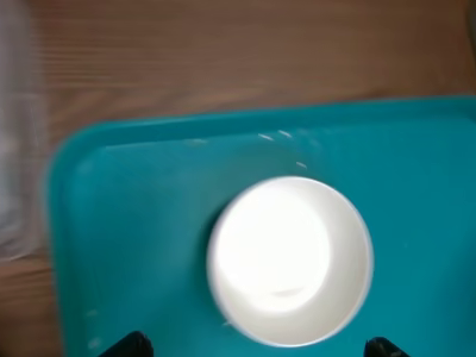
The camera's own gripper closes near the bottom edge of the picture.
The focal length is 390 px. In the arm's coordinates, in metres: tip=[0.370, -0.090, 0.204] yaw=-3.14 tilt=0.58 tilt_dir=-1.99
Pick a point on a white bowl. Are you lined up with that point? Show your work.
White bowl: at (290, 260)
Where the gripper would land: (186, 276)
Offset right in the image: about 0.083 m
Offset up in the image: about 0.014 m
Image right, in the arm's axes = (cos(yaw), sin(yaw)) = (cos(-3.14), sin(-3.14)) = (-1.000, -0.002)
Image up, in the arm's axes = (-sin(yaw), cos(yaw)) = (0.002, -1.000)
Move = offset right * image right + offset up * image up = 0.083 * (-1.000, -0.002) + 0.014 * (0.002, -1.000) = (-0.083, -0.014) m
Goal = tip + move = (0.370, -0.090) + (-0.083, -0.014) = (0.287, -0.104) m
Distance to move = sqrt((-0.083)^2 + (-0.014)^2) = 0.084 m
Lined up (within 0.02 m)? 0.084 >= 0.02, so no
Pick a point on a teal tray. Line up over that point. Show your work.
Teal tray: at (415, 156)
Where the gripper would land: (186, 276)
Offset right in the image: about 0.208 m
Offset up in the image: about 0.109 m
Image right, in the arm's axes = (cos(yaw), sin(yaw)) = (cos(-3.14), sin(-3.14)) = (-1.000, -0.002)
Image up, in the arm's axes = (-sin(yaw), cos(yaw)) = (0.002, -1.000)
Move = offset right * image right + offset up * image up = 0.208 * (-1.000, -0.002) + 0.109 * (0.002, -1.000) = (-0.208, -0.109) m
Goal = tip + move = (0.370, -0.090) + (-0.208, -0.109) = (0.162, -0.199) m
Distance to move = sqrt((-0.208)^2 + (-0.109)^2) = 0.235 m
Already lined up (within 0.02 m)? 0.235 >= 0.02, so no
